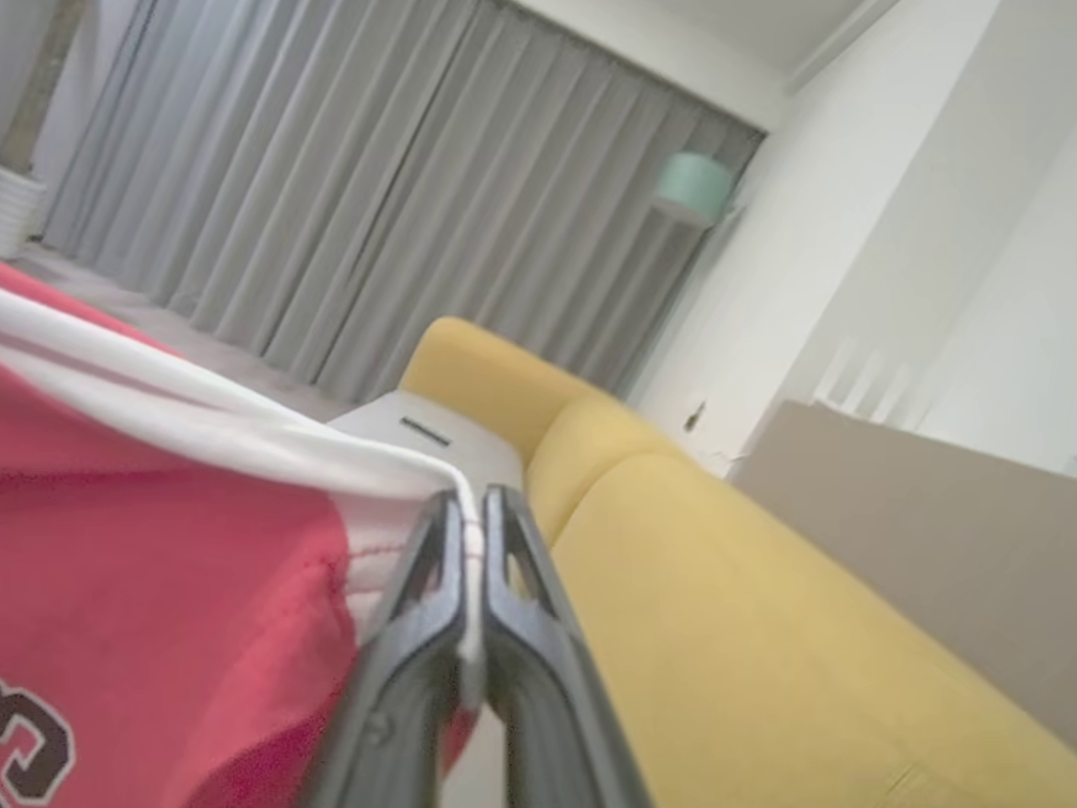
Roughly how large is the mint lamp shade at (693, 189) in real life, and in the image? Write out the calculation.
True span ≈ 29.1 cm
Opposite edges: (659, 178), (728, 201)
Span in pixels = sqrt((728 - 659)^2 + (201 - 178)^2) = 73 px
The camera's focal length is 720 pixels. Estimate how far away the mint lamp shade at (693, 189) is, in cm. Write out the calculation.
Distance from the camera = focal length * true span / span in pixels = 720 * 29.1 / 73 = 287.0 cm
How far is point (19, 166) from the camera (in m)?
2.965
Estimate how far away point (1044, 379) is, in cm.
124.6
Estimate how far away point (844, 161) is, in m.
2.002
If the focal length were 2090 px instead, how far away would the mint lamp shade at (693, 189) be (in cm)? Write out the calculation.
Distance from the camera = focal length * true span / span in pixels = 2090 * 29.1 / 73 = 833.1 cm
